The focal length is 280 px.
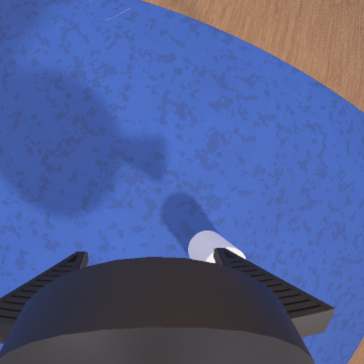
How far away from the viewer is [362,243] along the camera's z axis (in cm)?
22.5

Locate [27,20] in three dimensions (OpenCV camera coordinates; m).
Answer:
(-0.115, -0.127, 0.172)

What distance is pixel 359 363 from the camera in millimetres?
1388

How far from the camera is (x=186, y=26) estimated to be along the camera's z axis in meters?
0.192

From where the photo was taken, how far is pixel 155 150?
191mm

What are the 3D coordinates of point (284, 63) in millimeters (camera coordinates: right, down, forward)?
(85, -94, 206)

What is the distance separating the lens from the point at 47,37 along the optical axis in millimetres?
175

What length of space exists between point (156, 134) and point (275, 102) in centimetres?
9.6

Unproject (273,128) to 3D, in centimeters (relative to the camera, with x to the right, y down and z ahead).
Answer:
(7.0, -3.9, 20.5)

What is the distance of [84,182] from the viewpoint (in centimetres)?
18.4

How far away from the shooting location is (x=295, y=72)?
0.207 metres

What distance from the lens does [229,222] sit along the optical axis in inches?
7.94

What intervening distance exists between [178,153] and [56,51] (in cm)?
11.7

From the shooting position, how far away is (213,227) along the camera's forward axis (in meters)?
0.200
